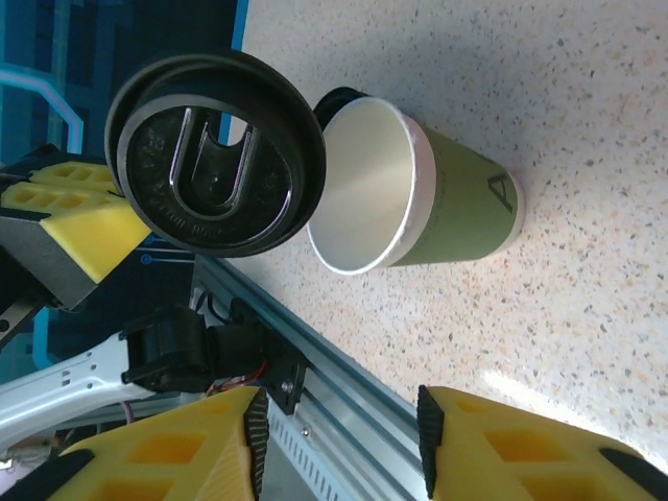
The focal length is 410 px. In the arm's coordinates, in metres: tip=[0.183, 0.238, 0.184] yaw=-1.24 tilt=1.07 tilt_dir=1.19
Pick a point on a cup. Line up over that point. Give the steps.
Cup: pixel (411, 197)
Where the gripper would land: (636, 355)
Gap right in the picture ≈ -0.038 m
Gap up in the picture ≈ 0.070 m
Picture right, in the arm's axes = (cos(yaw), sin(yaw)) = (cos(-1.24), sin(-1.24)) = (0.325, -0.946)
Picture up, in the arm's axes = (-sin(yaw), cos(yaw)) = (0.946, 0.325)
Move = gap right × picture right + gap up × picture up = -0.038 × (0.325, -0.946) + 0.070 × (0.946, 0.325) = (0.054, 0.059) m
Goal = tip + move = (0.183, 0.238) + (0.054, 0.059) = (0.237, 0.297) m
Length of the move = √(0.054² + 0.059²) = 0.080 m
Lined up already (within 0.02 m)? 0.080 ≥ 0.02, so no
